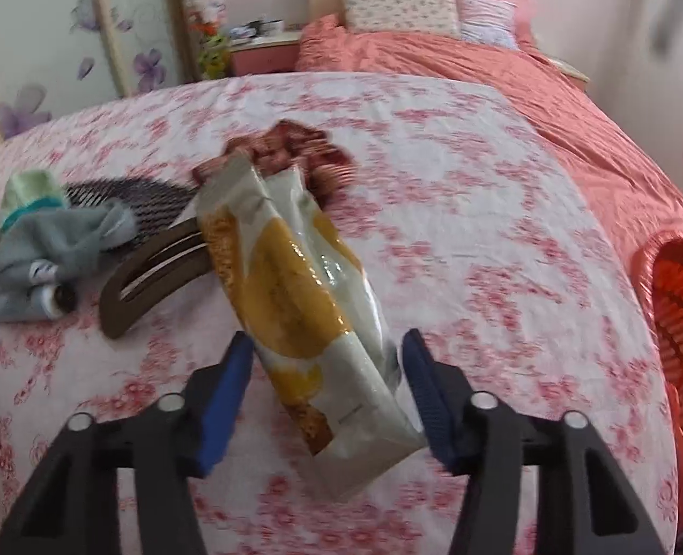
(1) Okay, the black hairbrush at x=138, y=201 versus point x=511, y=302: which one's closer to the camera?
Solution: point x=511, y=302
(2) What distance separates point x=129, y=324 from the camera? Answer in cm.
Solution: approx. 13.5 centimeters
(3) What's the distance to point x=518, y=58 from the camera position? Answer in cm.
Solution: approx. 136.1 centimeters
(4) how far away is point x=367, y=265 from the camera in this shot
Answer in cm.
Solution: approx. 17.1 centimeters
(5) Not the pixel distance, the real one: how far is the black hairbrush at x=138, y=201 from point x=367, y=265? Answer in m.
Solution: approx. 0.158 meters
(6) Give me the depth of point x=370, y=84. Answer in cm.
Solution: approx. 32.5 centimeters
